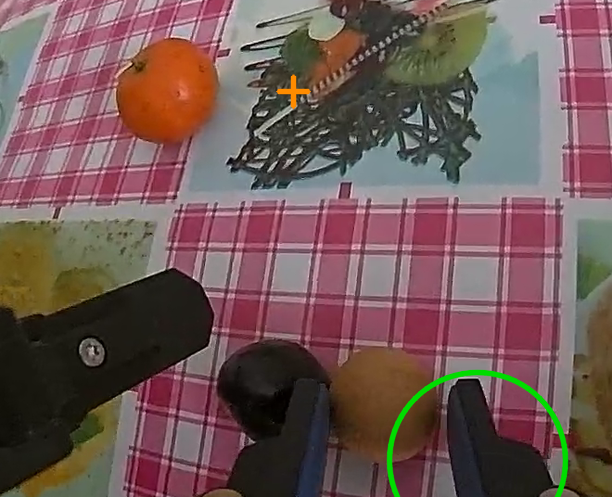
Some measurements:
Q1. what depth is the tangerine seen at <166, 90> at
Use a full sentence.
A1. The distance between the camera and the tangerine seen at <166, 90> comes out to 17.7 cm.

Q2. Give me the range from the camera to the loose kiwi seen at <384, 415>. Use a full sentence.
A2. Along the camera's viewing axis, the loose kiwi seen at <384, 415> is 12.1 cm out.

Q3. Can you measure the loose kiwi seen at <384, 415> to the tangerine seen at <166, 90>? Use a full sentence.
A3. The 3D distance between the loose kiwi seen at <384, 415> and the tangerine seen at <166, 90> comes to 12.2 cm.

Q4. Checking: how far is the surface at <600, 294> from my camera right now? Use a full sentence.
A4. The surface at <600, 294> is at a depth of 12.7 cm.

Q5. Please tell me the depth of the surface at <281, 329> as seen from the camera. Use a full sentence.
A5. The depth at the surface at <281, 329> is 15.9 cm.

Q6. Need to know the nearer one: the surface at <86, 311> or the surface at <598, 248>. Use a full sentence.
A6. From the camera's viewpoint, the closer of the surface at <86, 311> and the surface at <598, 248> is the surface at <86, 311>.

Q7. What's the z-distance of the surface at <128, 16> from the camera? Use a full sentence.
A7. The surface at <128, 16> lies at roughly 24.4 cm from the camera.

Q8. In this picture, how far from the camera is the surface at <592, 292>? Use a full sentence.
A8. Measured from the camera, the surface at <592, 292> is 12.8 cm away.

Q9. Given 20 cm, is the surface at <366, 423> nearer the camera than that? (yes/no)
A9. yes

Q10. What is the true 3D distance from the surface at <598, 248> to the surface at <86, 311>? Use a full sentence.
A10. The vector from the surface at <598, 248> to the surface at <86, 311> has a length of 11.9 cm.

